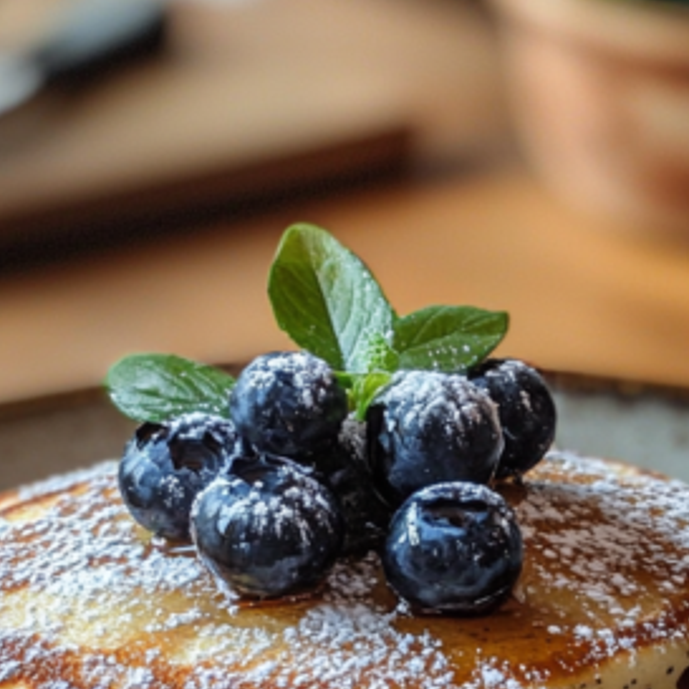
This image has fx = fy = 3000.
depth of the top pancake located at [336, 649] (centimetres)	32.1
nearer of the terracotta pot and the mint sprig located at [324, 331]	mint sprig
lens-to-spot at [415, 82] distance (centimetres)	72.1
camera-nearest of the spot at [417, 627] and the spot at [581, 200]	spot at [417, 627]
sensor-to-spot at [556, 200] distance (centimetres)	65.1
